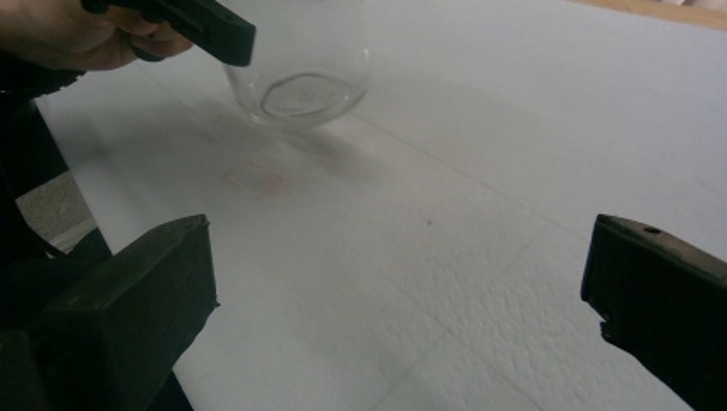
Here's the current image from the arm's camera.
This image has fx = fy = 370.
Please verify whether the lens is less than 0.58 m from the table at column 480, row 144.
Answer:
Yes
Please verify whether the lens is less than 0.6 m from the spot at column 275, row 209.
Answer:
Yes
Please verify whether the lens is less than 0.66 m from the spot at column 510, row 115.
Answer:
Yes
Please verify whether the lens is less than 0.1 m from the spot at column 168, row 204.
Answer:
No
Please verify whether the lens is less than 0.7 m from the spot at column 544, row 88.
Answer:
Yes
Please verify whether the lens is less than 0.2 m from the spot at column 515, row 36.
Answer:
No
